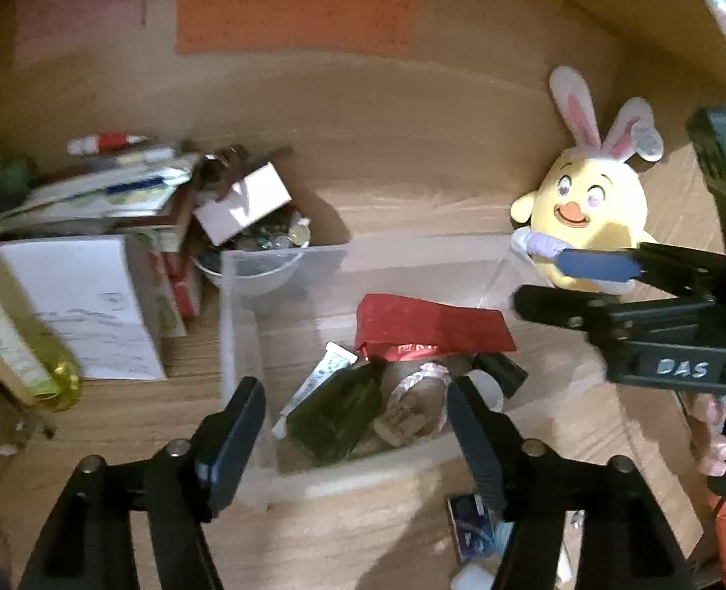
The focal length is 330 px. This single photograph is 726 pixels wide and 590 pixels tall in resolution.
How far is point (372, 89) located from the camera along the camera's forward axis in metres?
0.267

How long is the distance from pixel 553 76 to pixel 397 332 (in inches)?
13.68

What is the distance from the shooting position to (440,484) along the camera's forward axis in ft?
0.647

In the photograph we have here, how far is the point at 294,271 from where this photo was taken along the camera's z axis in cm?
24.8

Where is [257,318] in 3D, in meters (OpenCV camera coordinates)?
(-0.090, 0.020, 0.269)

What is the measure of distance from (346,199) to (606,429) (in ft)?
1.178

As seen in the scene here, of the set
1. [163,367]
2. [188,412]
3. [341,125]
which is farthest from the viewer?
[341,125]

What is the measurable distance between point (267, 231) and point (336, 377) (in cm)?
14.2

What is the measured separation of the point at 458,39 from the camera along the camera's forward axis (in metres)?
0.242

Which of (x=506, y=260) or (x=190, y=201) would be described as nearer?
(x=190, y=201)

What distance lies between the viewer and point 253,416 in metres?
0.094

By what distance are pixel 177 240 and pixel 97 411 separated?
0.155 meters

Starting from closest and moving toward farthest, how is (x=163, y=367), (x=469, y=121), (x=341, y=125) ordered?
(x=163, y=367)
(x=341, y=125)
(x=469, y=121)

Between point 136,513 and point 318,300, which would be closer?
point 136,513

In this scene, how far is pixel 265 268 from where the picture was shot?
0.782 feet

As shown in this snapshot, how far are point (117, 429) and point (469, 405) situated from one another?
245 millimetres

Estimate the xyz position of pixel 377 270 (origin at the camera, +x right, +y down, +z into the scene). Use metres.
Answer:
(0.012, -0.020, 0.270)

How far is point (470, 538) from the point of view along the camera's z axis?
16.2 centimetres

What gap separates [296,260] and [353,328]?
0.083 meters

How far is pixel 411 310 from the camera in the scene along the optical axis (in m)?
0.267

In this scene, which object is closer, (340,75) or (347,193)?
(340,75)

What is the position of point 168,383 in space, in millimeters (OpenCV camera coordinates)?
(-154, 70, 221)

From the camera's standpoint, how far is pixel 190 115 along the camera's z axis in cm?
23.1
